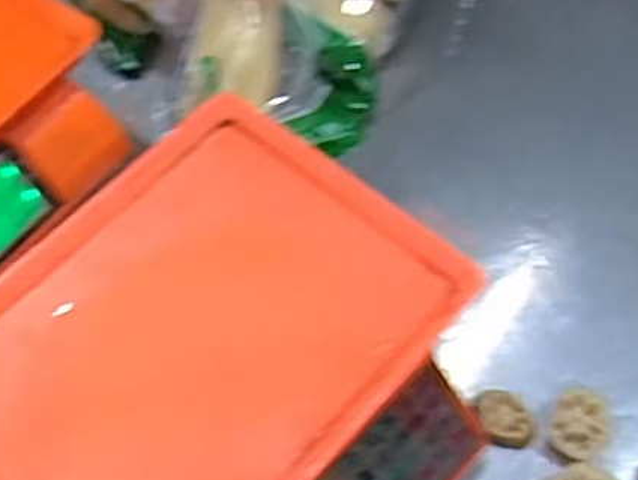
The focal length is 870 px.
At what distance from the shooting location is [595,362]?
628 millimetres

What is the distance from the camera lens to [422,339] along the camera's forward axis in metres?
0.519

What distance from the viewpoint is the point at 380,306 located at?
20.91 inches

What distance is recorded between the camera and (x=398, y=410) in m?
0.537

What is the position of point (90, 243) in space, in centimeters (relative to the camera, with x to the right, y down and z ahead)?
(-15.0, 0.2, 57.1)

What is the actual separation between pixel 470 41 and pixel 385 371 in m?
0.401

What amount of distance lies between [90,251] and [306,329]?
0.154m

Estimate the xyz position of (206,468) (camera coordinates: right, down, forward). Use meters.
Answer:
(-0.065, 0.133, 0.501)

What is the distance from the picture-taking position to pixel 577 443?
1.900 feet

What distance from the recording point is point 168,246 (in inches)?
22.33

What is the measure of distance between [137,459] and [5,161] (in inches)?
10.79

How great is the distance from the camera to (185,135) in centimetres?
60.8

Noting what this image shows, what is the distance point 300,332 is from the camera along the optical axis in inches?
21.06

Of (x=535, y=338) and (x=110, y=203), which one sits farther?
(x=535, y=338)

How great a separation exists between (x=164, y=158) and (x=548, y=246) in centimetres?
30.3

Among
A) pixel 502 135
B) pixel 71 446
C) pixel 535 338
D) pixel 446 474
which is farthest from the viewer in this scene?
pixel 502 135

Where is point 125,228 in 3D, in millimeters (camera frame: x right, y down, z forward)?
(-128, -7, 574)

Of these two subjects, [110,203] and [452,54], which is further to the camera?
[452,54]

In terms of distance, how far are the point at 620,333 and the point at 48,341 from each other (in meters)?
0.404

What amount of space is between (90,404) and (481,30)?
496 millimetres

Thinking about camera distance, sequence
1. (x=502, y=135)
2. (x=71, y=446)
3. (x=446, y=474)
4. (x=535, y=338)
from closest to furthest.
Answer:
(x=71, y=446)
(x=446, y=474)
(x=535, y=338)
(x=502, y=135)

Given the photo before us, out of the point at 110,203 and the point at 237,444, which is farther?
the point at 110,203

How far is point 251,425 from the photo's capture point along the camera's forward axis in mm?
514
